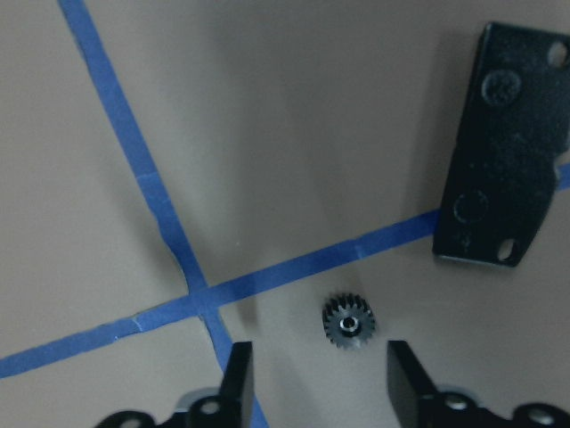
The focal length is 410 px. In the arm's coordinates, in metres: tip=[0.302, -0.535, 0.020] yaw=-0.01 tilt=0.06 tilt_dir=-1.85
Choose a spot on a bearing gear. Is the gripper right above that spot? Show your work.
Bearing gear: at (349, 323)
Going straight down, the gripper lands at: (316, 336)
Error right in the picture ≈ 0.014 m
Error up in the picture ≈ 0.009 m
Picture right, in the arm's axes = (cos(yaw), sin(yaw)) = (cos(-0.01), sin(-0.01)) = (1.000, -0.010)
Picture up, in the arm's axes = (-sin(yaw), cos(yaw)) = (0.010, 1.000)
Move = error right × picture right + error up × picture up = 0.014 × (1.000, -0.010) + 0.009 × (0.010, 1.000) = (0.014, 0.009) m
New position = tip + move = (0.302, -0.535) + (0.014, 0.009) = (0.316, -0.526) m
Length of the move = √(0.014² + 0.009²) = 0.017 m
Lined up (within 0.02 m)? 0.017 < 0.02, so yes
